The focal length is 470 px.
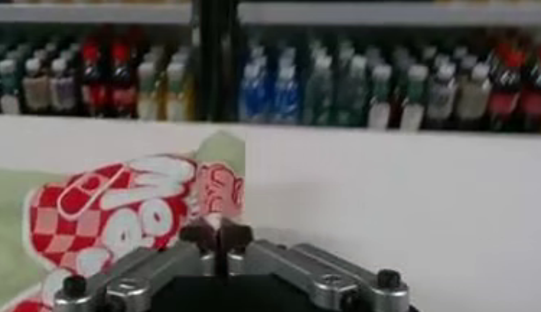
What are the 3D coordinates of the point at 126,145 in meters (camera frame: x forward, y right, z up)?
(0.357, -0.113, 0.008)

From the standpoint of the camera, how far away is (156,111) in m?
1.143

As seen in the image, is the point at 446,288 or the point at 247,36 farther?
the point at 247,36

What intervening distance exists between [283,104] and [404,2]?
34.5cm

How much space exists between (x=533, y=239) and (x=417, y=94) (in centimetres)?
87.7

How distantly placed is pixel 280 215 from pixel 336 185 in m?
0.052

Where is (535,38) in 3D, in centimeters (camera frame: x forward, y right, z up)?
(125.7, 65.4, 29.6)

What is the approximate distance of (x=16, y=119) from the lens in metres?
0.381

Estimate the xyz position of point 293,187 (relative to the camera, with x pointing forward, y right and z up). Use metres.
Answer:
(0.325, 0.014, -0.020)

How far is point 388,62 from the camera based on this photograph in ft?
4.095

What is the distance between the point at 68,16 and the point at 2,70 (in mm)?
248

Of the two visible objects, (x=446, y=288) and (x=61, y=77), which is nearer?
(x=446, y=288)

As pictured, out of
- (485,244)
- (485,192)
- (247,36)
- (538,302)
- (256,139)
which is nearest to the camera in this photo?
(538,302)

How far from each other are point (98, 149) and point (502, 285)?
274 millimetres

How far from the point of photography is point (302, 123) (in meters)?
1.175

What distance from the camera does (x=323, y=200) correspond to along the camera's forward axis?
316mm

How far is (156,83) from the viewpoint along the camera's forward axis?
1121mm

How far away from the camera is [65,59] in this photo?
112.4 centimetres

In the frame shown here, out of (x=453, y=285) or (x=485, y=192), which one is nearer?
(x=453, y=285)

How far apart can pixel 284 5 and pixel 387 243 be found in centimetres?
81.7

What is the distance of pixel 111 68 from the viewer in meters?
1.120

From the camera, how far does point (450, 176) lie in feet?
1.138

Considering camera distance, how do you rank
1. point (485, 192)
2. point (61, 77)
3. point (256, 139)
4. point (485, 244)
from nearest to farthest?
point (485, 244), point (485, 192), point (256, 139), point (61, 77)
